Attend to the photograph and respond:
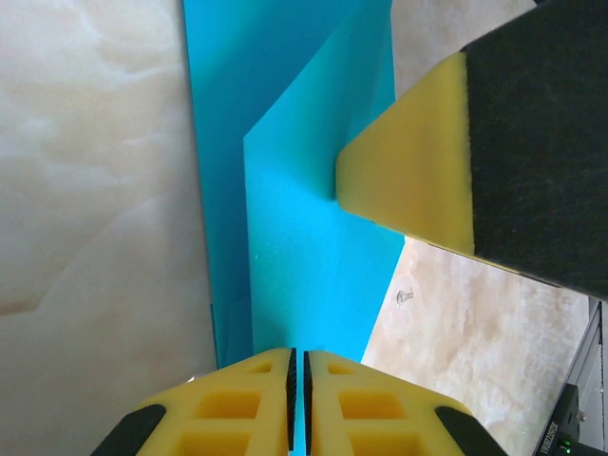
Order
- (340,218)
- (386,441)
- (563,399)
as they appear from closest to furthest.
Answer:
(386,441)
(340,218)
(563,399)

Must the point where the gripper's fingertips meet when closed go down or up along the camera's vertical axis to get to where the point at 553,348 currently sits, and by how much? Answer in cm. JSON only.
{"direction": "down", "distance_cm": 8.2}

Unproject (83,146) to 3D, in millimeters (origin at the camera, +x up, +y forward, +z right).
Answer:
(18, 78, -45)

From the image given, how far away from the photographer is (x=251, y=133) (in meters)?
0.10

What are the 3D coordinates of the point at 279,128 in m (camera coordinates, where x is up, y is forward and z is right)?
(0.031, 0.111, -0.005)

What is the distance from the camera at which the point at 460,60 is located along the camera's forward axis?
2.48 inches

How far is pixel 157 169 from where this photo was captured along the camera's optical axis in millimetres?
89

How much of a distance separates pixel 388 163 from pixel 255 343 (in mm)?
62

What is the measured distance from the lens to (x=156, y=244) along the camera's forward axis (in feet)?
0.29

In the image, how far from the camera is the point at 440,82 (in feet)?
0.21

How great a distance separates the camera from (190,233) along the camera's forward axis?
3.77 inches

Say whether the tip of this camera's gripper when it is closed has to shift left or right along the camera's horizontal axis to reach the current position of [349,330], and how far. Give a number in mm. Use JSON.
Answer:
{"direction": "right", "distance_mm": 18}

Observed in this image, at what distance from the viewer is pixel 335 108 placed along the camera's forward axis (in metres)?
0.13

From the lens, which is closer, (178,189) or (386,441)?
(386,441)

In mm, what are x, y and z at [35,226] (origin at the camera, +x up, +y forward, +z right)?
(1, 73, -52)

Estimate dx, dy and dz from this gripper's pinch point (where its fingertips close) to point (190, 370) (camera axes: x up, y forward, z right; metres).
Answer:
(-0.002, 0.003, -0.029)

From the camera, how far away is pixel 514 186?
6.0cm

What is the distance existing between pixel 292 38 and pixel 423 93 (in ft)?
0.21

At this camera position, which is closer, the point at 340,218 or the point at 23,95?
the point at 23,95

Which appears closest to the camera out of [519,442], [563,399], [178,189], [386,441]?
[386,441]

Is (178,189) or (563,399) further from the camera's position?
(563,399)

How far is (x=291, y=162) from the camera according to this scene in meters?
0.12

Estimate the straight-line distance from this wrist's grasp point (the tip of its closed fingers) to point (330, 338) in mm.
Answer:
38

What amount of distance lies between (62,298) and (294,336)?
0.07m

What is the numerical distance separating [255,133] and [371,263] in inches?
2.78

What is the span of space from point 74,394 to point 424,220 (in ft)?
0.26

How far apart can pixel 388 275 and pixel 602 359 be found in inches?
24.43
